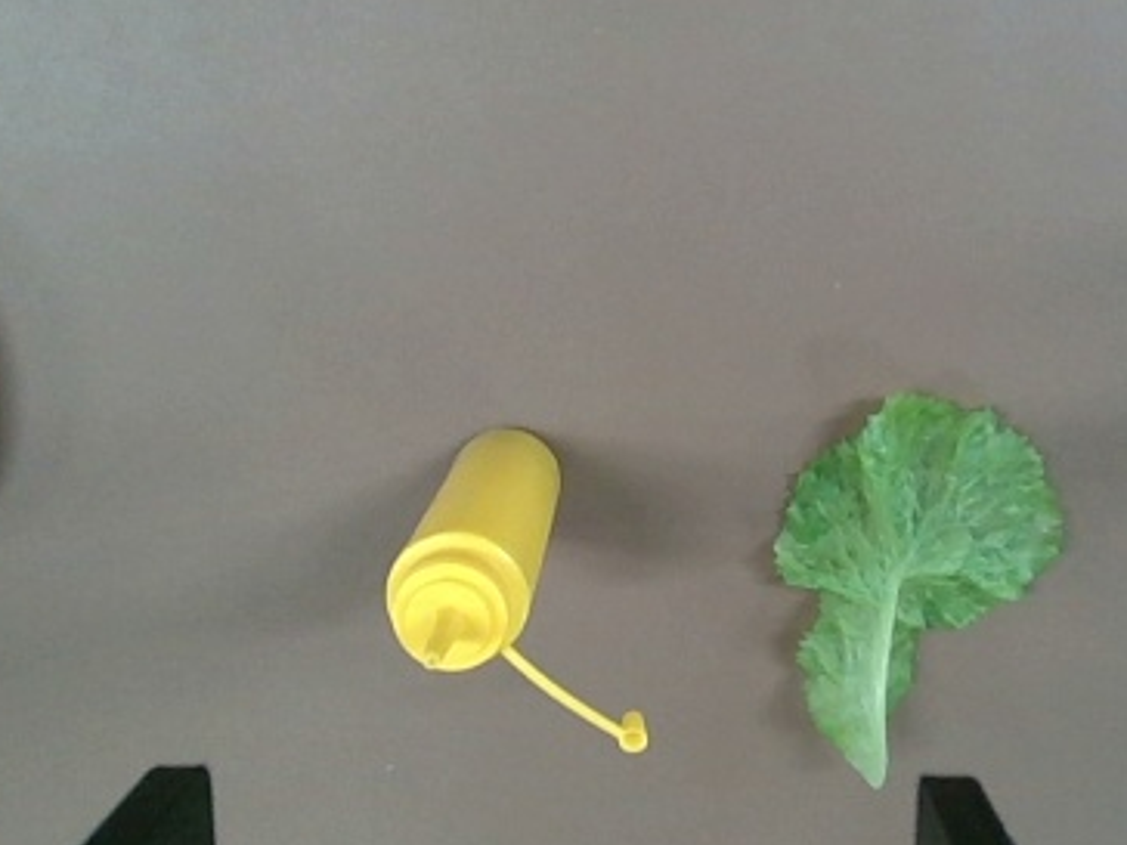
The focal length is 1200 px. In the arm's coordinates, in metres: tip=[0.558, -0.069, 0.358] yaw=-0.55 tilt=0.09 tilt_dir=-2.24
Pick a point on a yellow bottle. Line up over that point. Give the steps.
Yellow bottle: at (465, 577)
Spot straight below the gripper: (629, 339)
Gap right in the picture ~ -0.051 m
Gap up in the picture ~ -0.051 m
Picture right, in the arm's axes = (cos(yaw), sin(yaw)) = (cos(-0.55), sin(-0.55)) = (0.853, -0.523)
Picture up, in the arm's axes = (-sin(yaw), cos(yaw)) = (0.523, 0.853)
Move = gap right * picture right + gap up * picture up = -0.051 * (0.853, -0.523) + (-0.051) * (0.523, 0.853) = (-0.070, -0.017) m
Goal = tip + move = (0.558, -0.069) + (-0.070, -0.017) = (0.488, -0.086) m
Distance to move = sqrt((-0.070)**2 + (-0.017)**2) = 0.072 m
Lined up already (within 0.02 m)? 0.072 >= 0.02, so no
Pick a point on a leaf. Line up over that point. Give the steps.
Leaf: at (927, 524)
Spot straight below the gripper: (629, 339)
Gap right in the picture ~ 0.127 m
Gap up in the picture ~ -0.078 m
Picture right, in the arm's axes = (cos(yaw), sin(yaw)) = (cos(-0.55), sin(-0.55)) = (0.853, -0.523)
Picture up, in the arm's axes = (-sin(yaw), cos(yaw)) = (0.523, 0.853)
Move = gap right * picture right + gap up * picture up = 0.127 * (0.853, -0.523) + (-0.078) * (0.523, 0.853) = (0.068, -0.133) m
Goal = tip + move = (0.558, -0.069) + (0.068, -0.133) = (0.626, -0.202) m
Distance to move = sqrt(0.068**2 + (-0.133)**2) = 0.149 m
Lined up already (within 0.02 m)? 0.149 >= 0.02, so no
